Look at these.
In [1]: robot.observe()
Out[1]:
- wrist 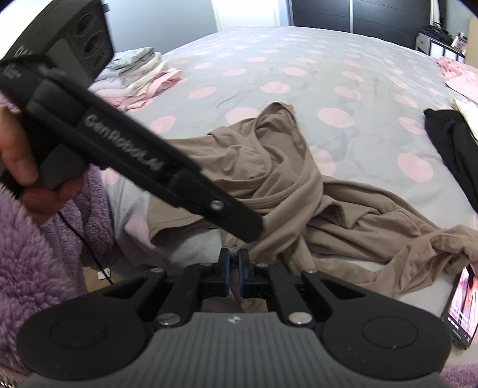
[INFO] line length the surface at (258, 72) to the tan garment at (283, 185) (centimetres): 50.0
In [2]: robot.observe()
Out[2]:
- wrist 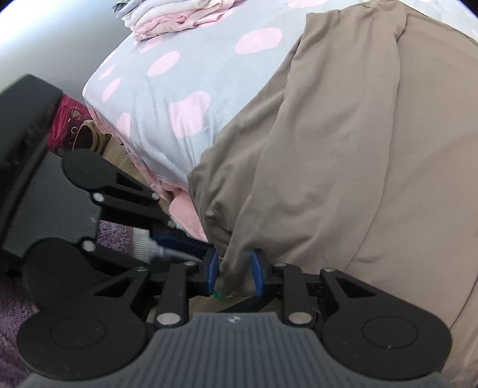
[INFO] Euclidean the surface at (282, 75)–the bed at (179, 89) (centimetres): 16.0
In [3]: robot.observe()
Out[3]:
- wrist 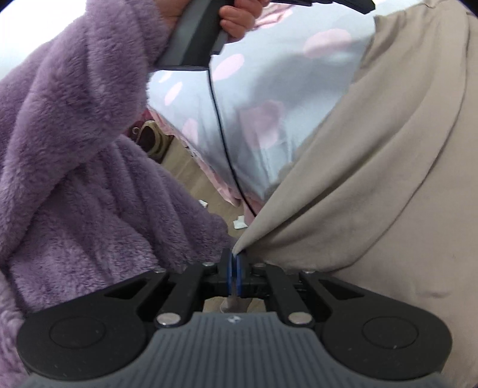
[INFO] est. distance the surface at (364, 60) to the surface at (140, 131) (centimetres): 177.9
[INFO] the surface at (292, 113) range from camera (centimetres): 23.3
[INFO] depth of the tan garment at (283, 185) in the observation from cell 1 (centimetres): 22.1
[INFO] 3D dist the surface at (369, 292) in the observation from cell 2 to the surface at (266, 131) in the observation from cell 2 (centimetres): 15.4
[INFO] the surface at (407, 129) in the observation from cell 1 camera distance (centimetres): 33.9
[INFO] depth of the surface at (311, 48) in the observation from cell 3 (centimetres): 23.7
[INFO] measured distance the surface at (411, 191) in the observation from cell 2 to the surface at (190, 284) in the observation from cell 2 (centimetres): 15.0
